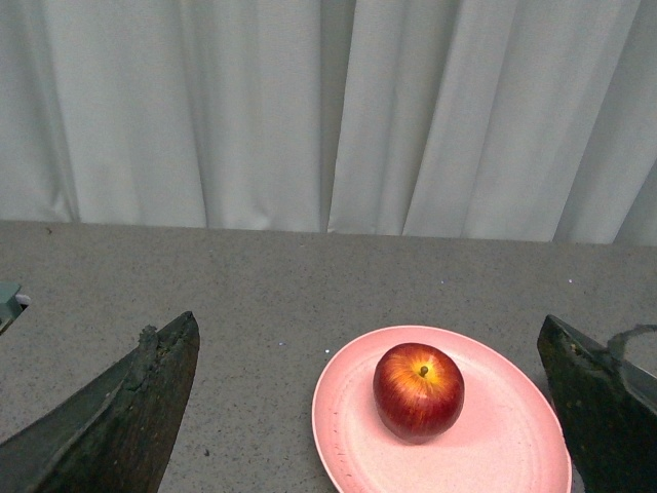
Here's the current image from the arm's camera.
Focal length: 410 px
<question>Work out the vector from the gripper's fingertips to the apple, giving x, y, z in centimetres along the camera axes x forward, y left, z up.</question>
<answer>24.0, -6.5, -9.3</answer>
